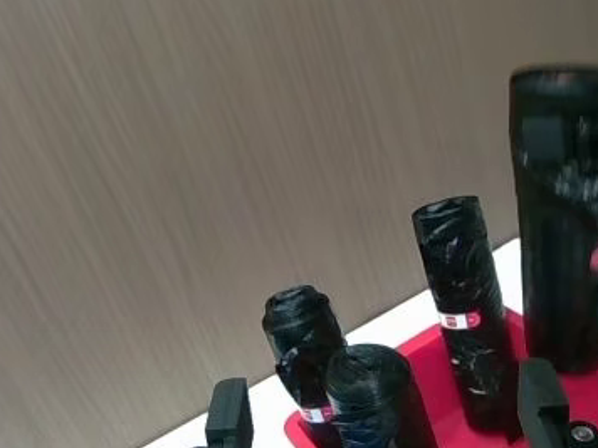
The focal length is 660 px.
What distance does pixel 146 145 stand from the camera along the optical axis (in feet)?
1.750

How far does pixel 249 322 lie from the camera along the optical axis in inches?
23.79

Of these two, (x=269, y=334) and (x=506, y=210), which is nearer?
(x=269, y=334)

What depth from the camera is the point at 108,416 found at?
1.895ft

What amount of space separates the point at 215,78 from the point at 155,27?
0.061 metres

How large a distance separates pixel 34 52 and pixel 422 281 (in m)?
0.405

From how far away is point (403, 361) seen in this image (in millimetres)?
311

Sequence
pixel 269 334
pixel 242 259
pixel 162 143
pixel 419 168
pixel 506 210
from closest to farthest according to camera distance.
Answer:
pixel 269 334
pixel 162 143
pixel 242 259
pixel 419 168
pixel 506 210

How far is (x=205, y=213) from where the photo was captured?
56.5 cm

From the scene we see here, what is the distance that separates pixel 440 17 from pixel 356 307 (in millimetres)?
287

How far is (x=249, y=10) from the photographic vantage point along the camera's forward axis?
0.534 metres

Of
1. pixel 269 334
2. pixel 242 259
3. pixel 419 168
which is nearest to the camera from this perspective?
pixel 269 334

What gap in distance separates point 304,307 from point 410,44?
0.310m

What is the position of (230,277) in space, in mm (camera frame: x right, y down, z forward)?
(-58, 46, 587)

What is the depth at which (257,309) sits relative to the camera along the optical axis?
23.80 inches

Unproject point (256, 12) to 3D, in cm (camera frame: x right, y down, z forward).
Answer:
(-3.5, -17.4, 53.7)

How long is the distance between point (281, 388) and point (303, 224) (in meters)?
0.149

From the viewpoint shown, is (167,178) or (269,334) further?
(167,178)

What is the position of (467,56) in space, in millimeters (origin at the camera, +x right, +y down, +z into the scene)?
(163, -162, 619)

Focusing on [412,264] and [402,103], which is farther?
[412,264]

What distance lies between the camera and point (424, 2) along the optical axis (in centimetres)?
58.8

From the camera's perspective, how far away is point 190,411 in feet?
1.985

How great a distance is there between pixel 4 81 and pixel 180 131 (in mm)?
131
